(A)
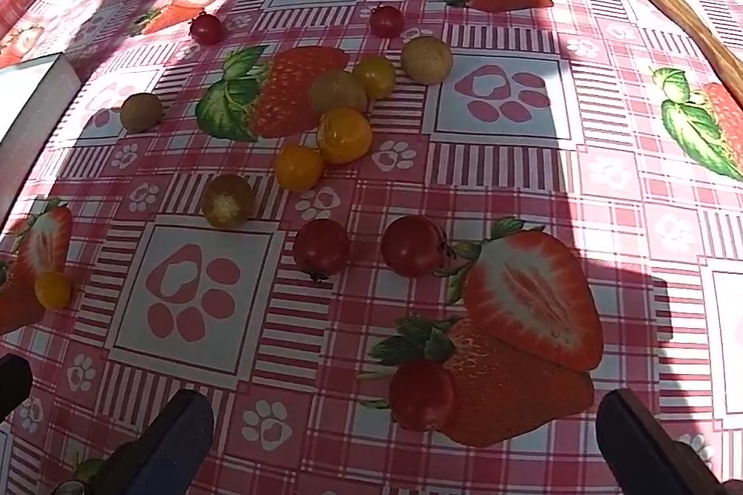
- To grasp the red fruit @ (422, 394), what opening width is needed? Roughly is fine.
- ~2 centimetres
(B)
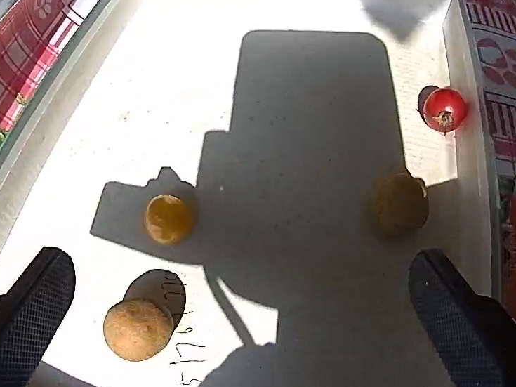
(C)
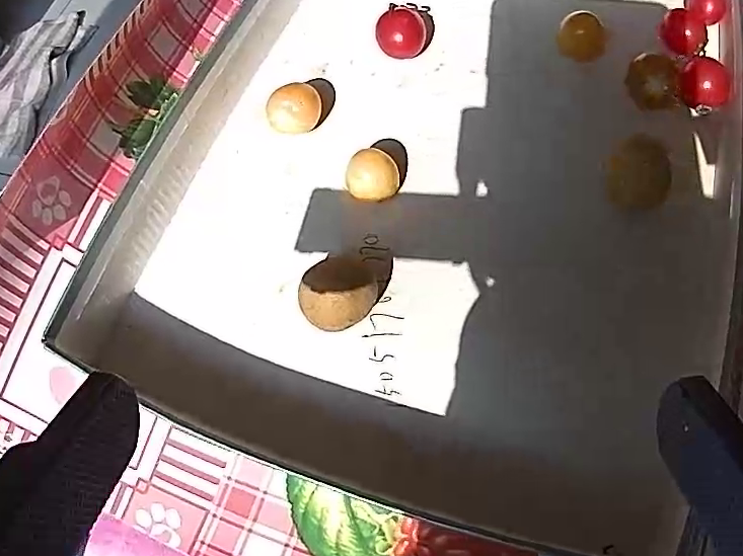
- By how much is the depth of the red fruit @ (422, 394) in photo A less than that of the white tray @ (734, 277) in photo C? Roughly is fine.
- 3 centimetres
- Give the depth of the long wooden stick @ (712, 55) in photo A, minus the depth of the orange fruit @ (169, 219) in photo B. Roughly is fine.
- 5 centimetres
